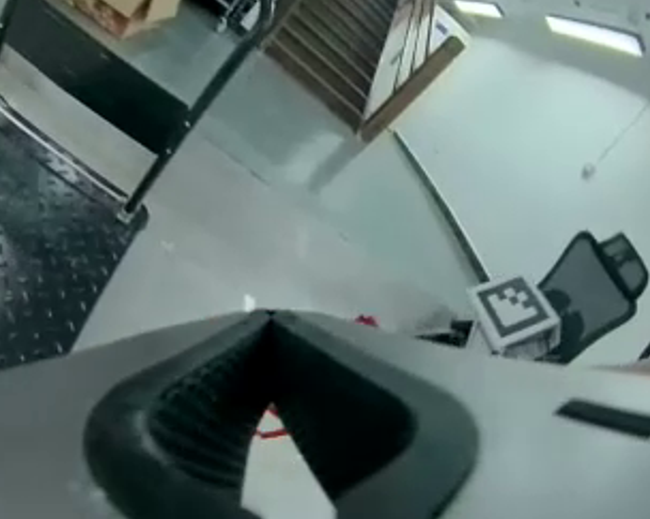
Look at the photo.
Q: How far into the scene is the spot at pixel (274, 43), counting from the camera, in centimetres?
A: 239.2 centimetres, roughly.
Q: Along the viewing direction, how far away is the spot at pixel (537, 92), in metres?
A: I'd say 2.985 metres.
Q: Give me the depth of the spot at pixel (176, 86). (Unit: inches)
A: Somewhere near 41.7 inches.
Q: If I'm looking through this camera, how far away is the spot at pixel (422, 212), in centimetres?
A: Approximately 287.9 centimetres.
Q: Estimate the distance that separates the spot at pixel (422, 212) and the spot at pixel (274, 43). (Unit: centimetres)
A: I'd say 202.2 centimetres.
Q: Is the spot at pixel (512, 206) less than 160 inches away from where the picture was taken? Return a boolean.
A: True
